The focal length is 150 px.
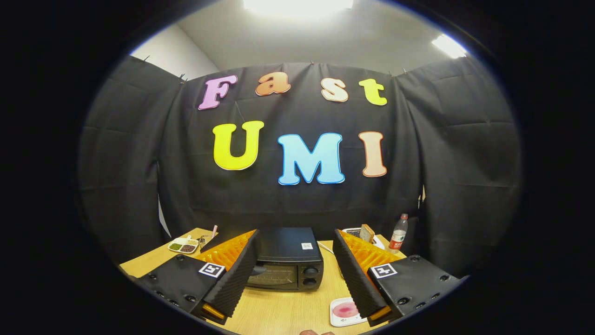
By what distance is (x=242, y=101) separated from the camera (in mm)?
781

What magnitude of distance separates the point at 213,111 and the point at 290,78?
0.550 m

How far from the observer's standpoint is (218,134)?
2.516 feet

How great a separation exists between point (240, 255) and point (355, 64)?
134.2 cm

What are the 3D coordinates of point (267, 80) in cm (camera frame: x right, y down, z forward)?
(-22.5, -66.5, 78.7)

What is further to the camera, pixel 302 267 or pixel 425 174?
pixel 425 174

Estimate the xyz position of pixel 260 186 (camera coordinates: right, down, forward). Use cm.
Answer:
(-22.0, 10.2, 76.6)

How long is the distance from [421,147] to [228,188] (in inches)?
48.36

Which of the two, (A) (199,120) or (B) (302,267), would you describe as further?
(A) (199,120)

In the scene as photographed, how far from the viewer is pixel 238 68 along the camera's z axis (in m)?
0.784

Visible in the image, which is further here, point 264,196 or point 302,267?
point 264,196

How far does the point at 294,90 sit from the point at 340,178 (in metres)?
0.656

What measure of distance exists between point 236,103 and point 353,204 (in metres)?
0.979

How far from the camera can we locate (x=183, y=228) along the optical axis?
69.6 cm

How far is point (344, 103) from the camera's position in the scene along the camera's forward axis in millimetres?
791

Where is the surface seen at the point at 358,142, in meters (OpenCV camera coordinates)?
(0.317, -0.179, 0.787)

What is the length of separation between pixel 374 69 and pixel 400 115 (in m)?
0.520

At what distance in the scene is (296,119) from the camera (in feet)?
2.563

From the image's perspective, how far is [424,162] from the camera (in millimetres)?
725

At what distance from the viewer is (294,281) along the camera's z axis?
28.0 cm

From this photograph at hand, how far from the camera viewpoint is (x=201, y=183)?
74.5 centimetres
